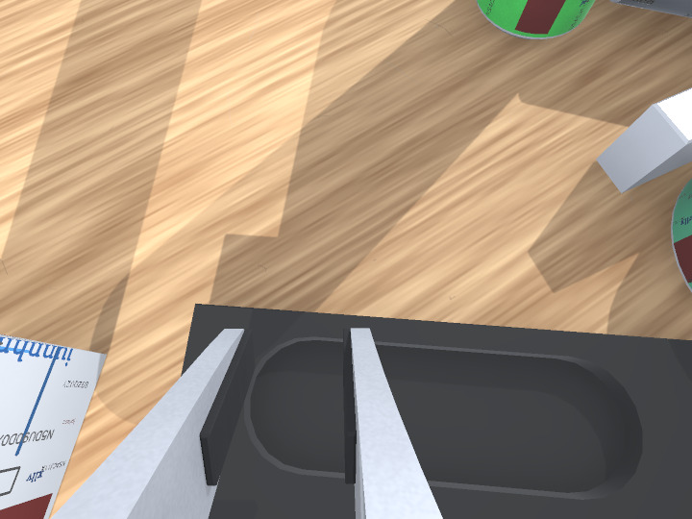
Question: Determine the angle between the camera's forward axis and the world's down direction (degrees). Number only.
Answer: 18

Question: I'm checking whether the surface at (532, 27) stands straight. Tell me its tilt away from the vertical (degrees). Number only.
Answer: 0

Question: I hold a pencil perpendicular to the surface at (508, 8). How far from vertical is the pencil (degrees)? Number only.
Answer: 90

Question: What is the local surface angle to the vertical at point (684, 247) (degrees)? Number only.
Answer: 0

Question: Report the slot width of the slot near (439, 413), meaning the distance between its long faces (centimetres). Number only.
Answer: 4

